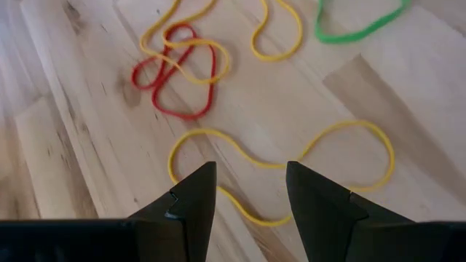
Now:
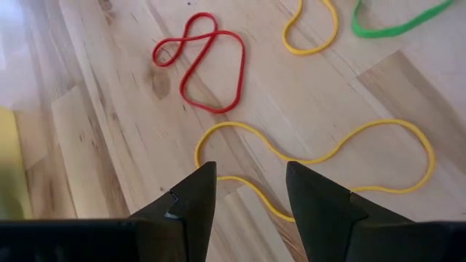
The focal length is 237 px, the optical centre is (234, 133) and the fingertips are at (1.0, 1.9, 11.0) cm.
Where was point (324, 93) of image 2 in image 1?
[292, 97]
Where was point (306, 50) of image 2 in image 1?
[274, 56]
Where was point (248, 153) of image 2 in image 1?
[221, 159]
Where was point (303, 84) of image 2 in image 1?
[272, 89]
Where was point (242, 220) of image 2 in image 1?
[217, 227]
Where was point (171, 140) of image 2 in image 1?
[144, 152]
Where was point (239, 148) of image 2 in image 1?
[211, 155]
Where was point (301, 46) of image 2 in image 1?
[269, 53]
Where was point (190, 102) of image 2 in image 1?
[162, 110]
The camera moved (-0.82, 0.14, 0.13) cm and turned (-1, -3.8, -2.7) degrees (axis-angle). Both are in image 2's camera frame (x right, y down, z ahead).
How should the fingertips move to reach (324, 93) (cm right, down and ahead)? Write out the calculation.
Same point in image 1: (292, 97)
Lens distortion: small
Without the rotation = (292, 97) rotated by (1, 3.8, 2.7) degrees = (311, 95)
Disparity in x = 311 - 324 = -13 px
Pixels from centre = 311 - 234 = 77 px
Depth = (focal length * move right - pixels from centre * move ahead) / disparity = (237 * (-0.82) - 77 * 0.13) / (-13) = (-194.34 - 10.01) / (-13) = -204.35 / (-13) = 15.7 cm
Right of the camera = (x - centre x) * depth / focal length = (324 - 234) * 15.7 / 237 = 6.0 cm
Down from the camera = (y - centre y) * depth / focal length = (93 - 133) * 15.7 / 237 = -2.6 cm
Offset = (right, down, depth) - fingertips = (6.0, -2.6, 15.7) - (1.0, 1.9, 11.0) = (5.0, -4.5, 4.7) cm
Between the fingers? no
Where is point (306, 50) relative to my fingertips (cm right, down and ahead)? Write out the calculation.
Same point in image 1: (274, 56)
Lens distortion: small
Without the rotation = (274, 56) rotated by (1, 3.8, 2.7) degrees = (294, 53)
Disparity in x = 294 - 306 = -12 px
Pixels from centre = 294 - 234 = 60 px
Depth = (focal length * move right - pixels from centre * move ahead) / disparity = (237 * (-0.82) - 60 * 0.13) / (-12) = (-194.34 - 7.8) / (-12) = -202.14 / (-12) = 16.8 cm
Right of the camera = (x - centre x) * depth / focal length = (306 - 234) * 16.8 / 237 = 5.1 cm
Down from the camera = (y - centre y) * depth / focal length = (50 - 133) * 16.8 / 237 = -5.9 cm
Offset = (right, down, depth) - fingertips = (5.1, -5.9, 16.8) - (1.0, 1.9, 11.0) = (4.1, -7.8, 5.8) cm
Between the fingers? no
